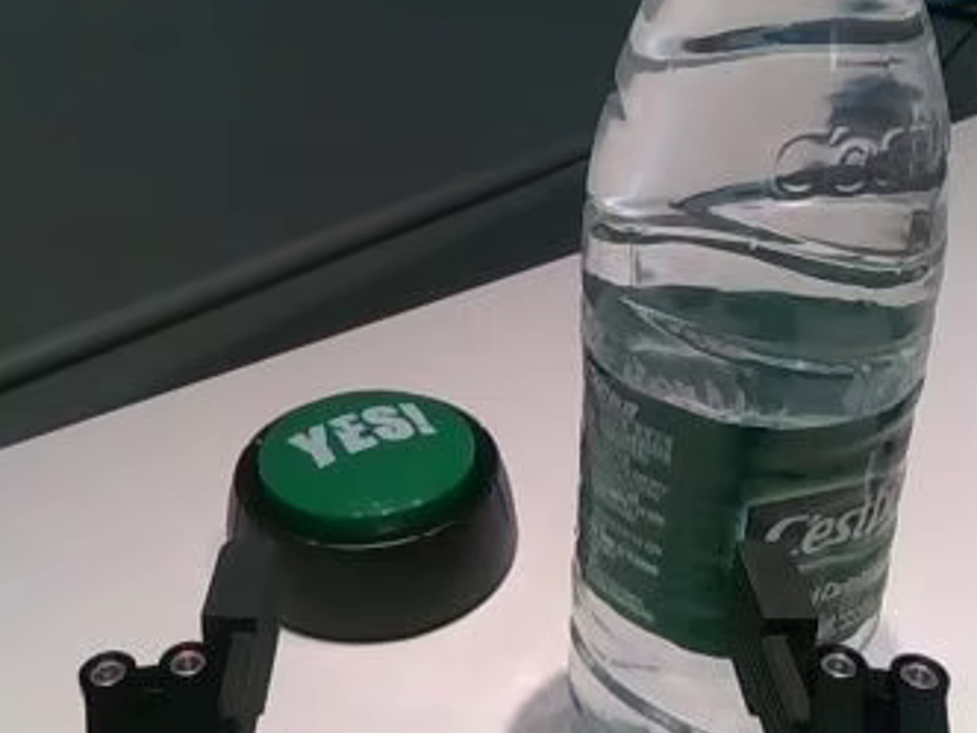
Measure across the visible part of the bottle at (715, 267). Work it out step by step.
True span ≈ 5.9 cm
Opposite edges: (580, 260), (939, 281)
Apparent span = √((939 − 580)² + (281 − 260)²) = 360 px
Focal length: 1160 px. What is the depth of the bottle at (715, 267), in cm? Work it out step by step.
Depth = focal length × true span ÷ apparent span = 1160 × 5.9 ÷ 360 = 19.0 cm
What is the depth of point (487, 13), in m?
0.94
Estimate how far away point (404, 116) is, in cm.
91.0
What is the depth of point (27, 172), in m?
0.72
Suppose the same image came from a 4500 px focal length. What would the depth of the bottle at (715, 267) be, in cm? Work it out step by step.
Depth = focal length × true span ÷ apparent span = 4500 × 5.9 ÷ 360 = 73.8 cm
